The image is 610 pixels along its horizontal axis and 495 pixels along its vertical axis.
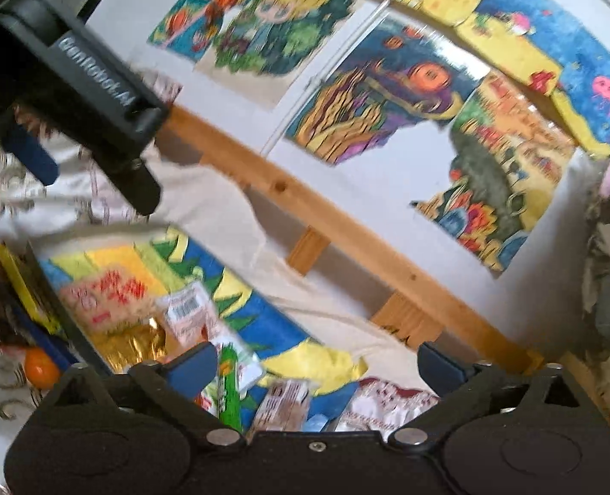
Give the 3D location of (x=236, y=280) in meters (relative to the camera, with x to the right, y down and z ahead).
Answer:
(-0.096, 0.046, 0.438)

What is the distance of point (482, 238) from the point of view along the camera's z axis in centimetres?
55.0

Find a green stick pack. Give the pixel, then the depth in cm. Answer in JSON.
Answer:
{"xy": [228, 388], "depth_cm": 24.0}

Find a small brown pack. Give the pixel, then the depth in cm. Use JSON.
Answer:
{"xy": [286, 403], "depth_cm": 26.2}

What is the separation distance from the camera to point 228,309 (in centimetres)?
40.5

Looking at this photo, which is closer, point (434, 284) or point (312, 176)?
point (434, 284)

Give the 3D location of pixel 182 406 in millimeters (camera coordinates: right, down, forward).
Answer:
(-29, 36, 64)

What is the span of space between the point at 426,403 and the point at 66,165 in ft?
2.009

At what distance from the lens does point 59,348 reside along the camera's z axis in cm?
18.3

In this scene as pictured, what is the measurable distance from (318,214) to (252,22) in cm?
51.0

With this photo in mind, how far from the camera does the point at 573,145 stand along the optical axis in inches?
18.97

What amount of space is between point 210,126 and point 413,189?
0.415 m

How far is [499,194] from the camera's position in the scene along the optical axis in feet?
1.753

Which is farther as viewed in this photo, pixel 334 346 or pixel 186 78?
pixel 186 78

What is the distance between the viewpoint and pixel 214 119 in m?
0.651

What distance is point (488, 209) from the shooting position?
544mm

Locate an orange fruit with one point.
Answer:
[40, 369]

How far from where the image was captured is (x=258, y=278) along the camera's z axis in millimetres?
468

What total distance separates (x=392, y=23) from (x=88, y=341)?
753 millimetres

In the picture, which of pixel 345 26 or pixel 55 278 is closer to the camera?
pixel 55 278
